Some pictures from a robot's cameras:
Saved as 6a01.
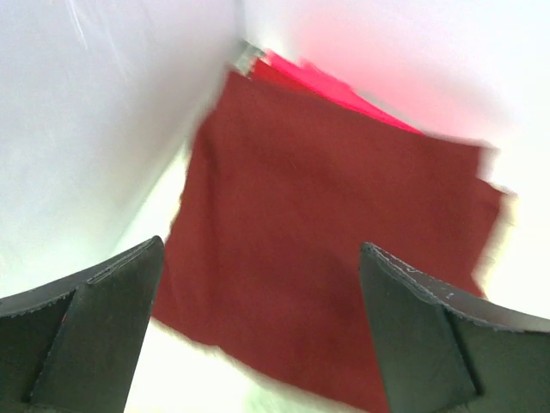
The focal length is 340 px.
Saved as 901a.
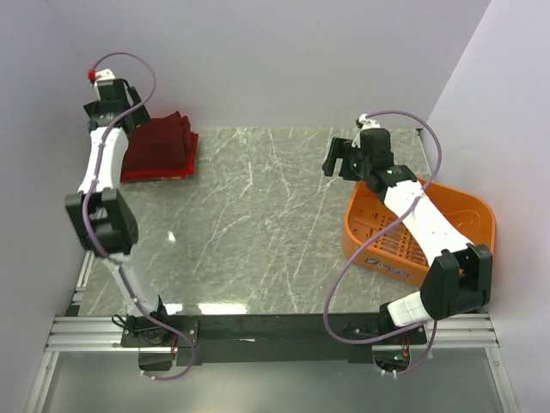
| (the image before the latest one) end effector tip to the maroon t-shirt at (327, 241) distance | 15 cm |
